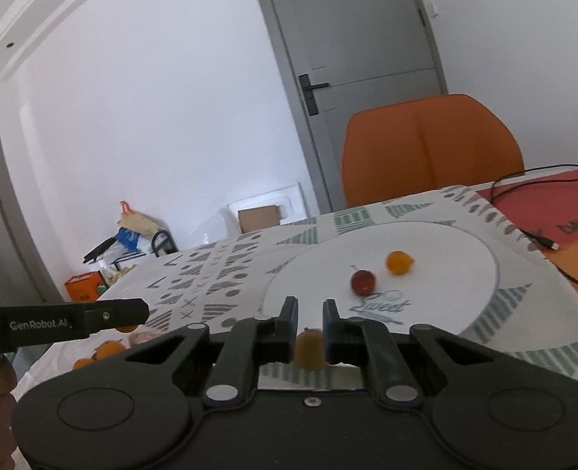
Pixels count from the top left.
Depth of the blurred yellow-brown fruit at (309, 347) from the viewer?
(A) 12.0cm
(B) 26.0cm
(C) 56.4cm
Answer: A
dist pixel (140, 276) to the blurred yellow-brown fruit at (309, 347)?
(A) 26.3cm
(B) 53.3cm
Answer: B
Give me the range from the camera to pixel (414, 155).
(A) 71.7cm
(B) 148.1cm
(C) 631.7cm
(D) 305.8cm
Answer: A
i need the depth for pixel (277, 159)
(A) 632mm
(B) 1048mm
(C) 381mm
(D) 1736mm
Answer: D
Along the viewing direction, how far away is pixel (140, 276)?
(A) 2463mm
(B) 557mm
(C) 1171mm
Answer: B
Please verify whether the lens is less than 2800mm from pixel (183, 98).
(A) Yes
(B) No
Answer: A
